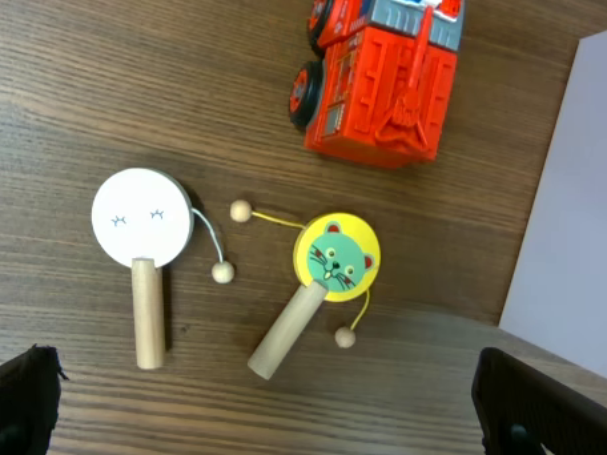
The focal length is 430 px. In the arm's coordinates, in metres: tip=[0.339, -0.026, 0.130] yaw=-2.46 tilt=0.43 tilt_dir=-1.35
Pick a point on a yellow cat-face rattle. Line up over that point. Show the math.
Yellow cat-face rattle: at (336, 250)
Going straight down, the gripper lands at: (217, 261)
Offset right in the image ≈ 0.066 m
Offset up in the image ≈ 0.003 m
Image right, in the arm's axes = (cos(yaw), sin(yaw)) = (cos(-2.46), sin(-2.46)) = (-0.777, -0.630)
Image up, in the arm's axes = (-sin(yaw), cos(yaw)) = (0.630, -0.777)
Move = offset right * image right + offset up * image up = 0.066 * (-0.777, -0.630) + 0.003 * (0.630, -0.777) = (-0.049, -0.044) m
New position = tip + move = (0.339, -0.026) + (-0.049, -0.044) = (0.290, -0.070) m
Distance to move = sqrt((-0.049)^2 + (-0.044)^2) = 0.066 m
Lined up before moving (within 0.02 m)? 0.066 >= 0.02, so no
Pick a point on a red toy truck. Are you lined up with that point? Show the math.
Red toy truck: at (385, 21)
Going straight down, the gripper lands at: (217, 261)
Offset right in the image ≈ 0.063 m
Offset up in the image ≈ 0.106 m
Image right, in the arm's axes = (cos(yaw), sin(yaw)) = (cos(-2.46), sin(-2.46)) = (-0.777, -0.630)
Image up, in the arm's axes = (-sin(yaw), cos(yaw)) = (0.630, -0.777)
Move = offset right * image right + offset up * image up = 0.063 * (-0.777, -0.630) + 0.106 * (0.630, -0.777) = (0.018, -0.122) m
New position = tip + move = (0.339, -0.026) + (0.018, -0.122) = (0.357, -0.148) m
Distance to move = sqrt(0.018^2 + (-0.122)^2) = 0.123 m
Lined up (within 0.02 m)? 0.123 >= 0.02, so no
